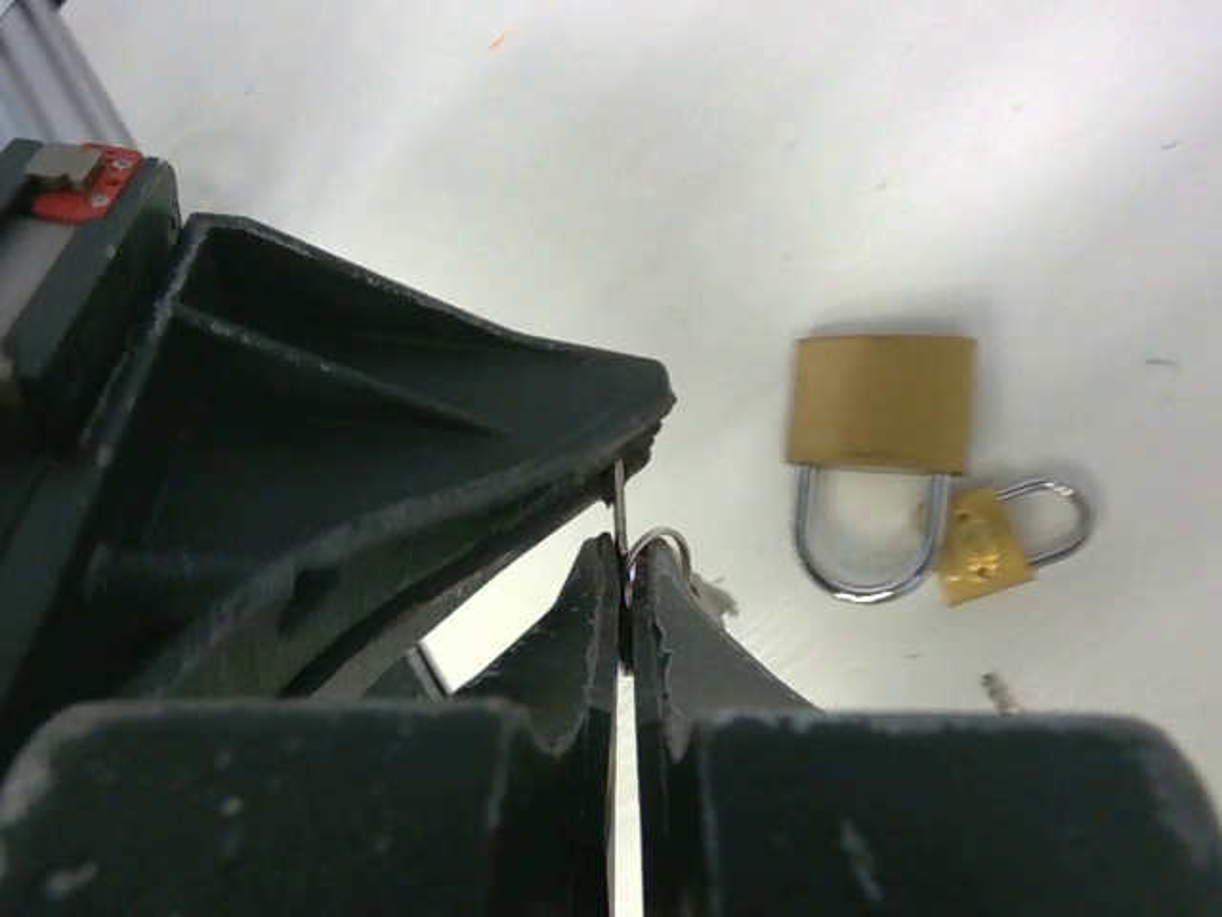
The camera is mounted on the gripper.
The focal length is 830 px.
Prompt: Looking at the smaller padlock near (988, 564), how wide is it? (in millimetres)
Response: 35

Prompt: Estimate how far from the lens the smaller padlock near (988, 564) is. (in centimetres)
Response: 29.7

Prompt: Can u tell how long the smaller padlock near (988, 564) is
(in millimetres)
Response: 55

